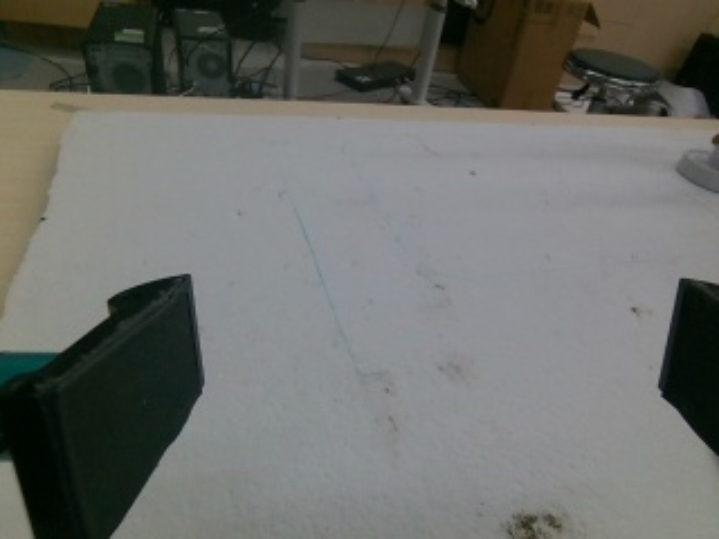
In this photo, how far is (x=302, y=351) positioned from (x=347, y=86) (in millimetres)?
2210

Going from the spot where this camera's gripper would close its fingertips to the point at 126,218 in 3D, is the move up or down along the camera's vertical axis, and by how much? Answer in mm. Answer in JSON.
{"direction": "up", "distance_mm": 33}

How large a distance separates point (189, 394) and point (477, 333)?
169 mm

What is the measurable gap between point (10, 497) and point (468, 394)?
0.527 ft

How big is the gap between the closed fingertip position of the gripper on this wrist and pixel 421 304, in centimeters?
13.2

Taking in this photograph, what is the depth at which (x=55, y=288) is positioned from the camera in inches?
8.47

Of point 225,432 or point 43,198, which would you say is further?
point 43,198

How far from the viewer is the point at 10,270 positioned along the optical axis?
24.4 cm

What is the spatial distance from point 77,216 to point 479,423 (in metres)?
0.221

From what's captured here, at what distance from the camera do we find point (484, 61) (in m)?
2.333

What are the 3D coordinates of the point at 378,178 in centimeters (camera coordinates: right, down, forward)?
(1.4, -6.3, 33.6)

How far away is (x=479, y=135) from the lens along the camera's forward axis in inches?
16.69

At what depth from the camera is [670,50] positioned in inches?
96.86

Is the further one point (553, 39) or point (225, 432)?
point (553, 39)

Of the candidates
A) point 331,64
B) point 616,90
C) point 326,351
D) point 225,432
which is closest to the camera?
point 225,432

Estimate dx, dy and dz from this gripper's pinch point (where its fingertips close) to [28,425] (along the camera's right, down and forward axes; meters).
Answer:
(-0.052, 0.011, -0.057)

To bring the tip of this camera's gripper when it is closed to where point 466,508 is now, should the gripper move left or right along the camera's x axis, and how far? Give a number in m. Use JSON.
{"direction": "right", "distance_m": 0.021}

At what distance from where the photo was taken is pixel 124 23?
1.406m

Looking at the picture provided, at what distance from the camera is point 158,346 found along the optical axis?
77mm

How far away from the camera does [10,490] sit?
0.149 meters

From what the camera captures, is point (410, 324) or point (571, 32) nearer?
point (410, 324)

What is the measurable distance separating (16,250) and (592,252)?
1.078ft

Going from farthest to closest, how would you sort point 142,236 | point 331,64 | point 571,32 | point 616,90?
point 331,64 → point 571,32 → point 616,90 → point 142,236

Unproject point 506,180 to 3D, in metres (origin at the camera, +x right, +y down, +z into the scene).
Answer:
(0.112, -0.067, 0.364)

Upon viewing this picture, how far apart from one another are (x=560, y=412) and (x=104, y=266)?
215 millimetres

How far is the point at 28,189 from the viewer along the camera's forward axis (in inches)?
11.74

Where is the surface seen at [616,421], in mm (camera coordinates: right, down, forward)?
(111, 65, 203)
